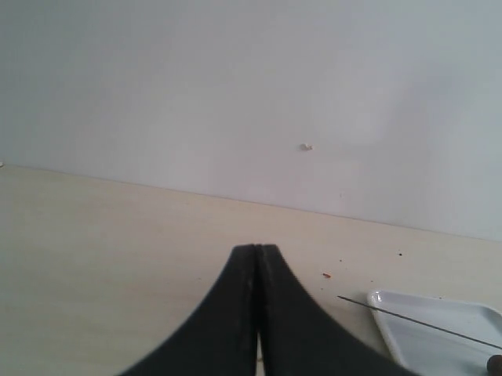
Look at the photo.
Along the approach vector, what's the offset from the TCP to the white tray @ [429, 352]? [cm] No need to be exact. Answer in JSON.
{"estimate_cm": 23}

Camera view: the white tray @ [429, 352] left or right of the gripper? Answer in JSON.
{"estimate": "right"}

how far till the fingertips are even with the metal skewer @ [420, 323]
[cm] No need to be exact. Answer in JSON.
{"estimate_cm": 28}

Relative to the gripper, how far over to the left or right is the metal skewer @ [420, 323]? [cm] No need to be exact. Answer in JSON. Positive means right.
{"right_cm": 21}

